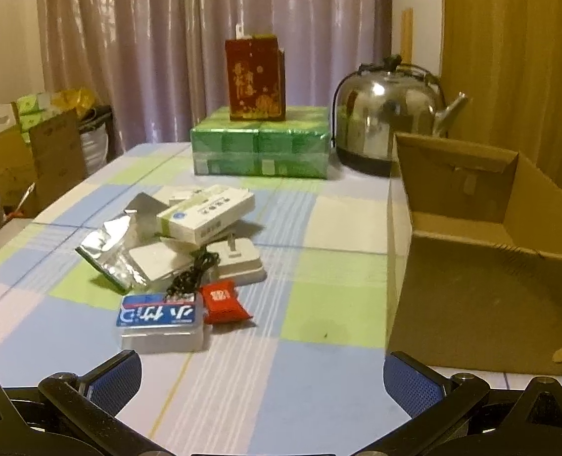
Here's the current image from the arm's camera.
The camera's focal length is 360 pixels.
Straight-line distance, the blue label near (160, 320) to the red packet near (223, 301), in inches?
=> 2.6 inches
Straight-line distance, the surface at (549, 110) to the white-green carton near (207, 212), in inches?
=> 33.7 inches
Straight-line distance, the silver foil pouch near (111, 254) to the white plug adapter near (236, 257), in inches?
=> 5.8 inches
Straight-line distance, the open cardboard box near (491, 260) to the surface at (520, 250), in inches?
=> 1.0 inches
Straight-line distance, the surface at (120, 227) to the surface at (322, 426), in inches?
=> 12.8 inches
